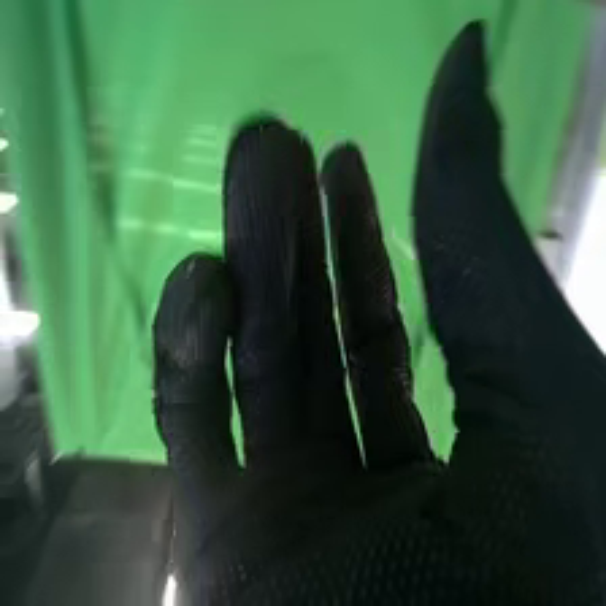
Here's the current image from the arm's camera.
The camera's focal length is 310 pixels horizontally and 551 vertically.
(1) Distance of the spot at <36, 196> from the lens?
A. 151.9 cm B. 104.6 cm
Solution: B
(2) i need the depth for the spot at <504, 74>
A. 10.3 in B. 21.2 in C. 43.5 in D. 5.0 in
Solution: C
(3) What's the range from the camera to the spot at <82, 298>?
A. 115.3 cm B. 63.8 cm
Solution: A
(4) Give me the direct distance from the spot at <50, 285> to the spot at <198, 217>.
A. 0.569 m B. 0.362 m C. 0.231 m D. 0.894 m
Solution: A
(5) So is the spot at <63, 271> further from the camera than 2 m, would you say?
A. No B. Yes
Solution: A
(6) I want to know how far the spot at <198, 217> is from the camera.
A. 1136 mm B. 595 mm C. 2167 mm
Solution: A
